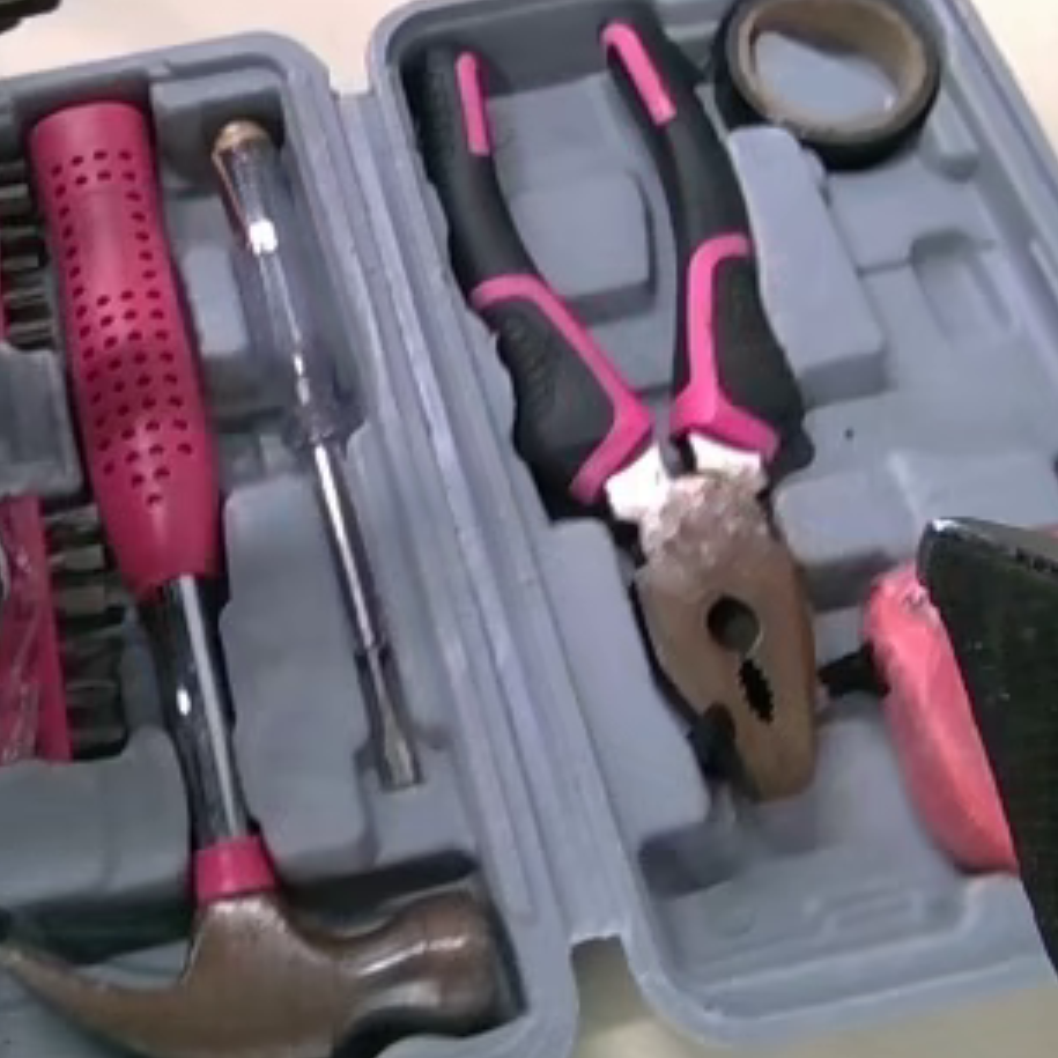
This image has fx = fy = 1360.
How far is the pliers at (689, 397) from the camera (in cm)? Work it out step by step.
True size ≈ 5.0 cm
Edges: (516, 446), (790, 370)
Size in pixels = √((790 - 516)² + (446 - 370)²) = 284 px
Depth = focal length × true size / size in pixels = 1360 × 5.0 / 284 = 23.9 cm
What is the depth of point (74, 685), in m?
0.222
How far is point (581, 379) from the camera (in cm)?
23.5
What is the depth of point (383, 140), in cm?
26.0
